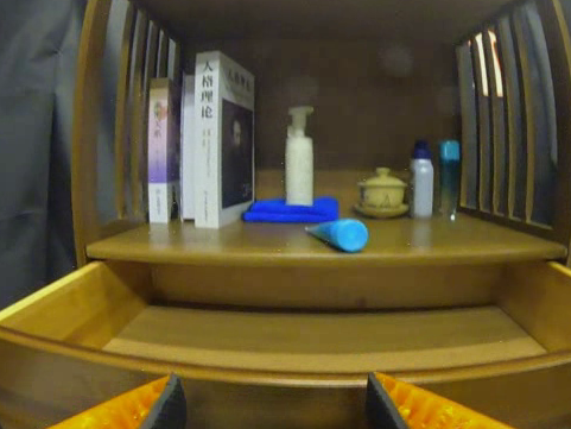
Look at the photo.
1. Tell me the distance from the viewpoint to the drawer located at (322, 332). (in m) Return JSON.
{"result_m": 0.429}
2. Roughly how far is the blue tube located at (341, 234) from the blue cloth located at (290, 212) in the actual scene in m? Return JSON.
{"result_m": 0.202}
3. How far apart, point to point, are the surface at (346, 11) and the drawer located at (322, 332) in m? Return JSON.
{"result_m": 0.539}
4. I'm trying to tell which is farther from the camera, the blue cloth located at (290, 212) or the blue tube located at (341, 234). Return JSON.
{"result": "blue cloth"}
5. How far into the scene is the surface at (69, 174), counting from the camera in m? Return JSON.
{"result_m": 0.950}
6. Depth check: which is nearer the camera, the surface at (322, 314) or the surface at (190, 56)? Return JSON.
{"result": "surface at (322, 314)"}
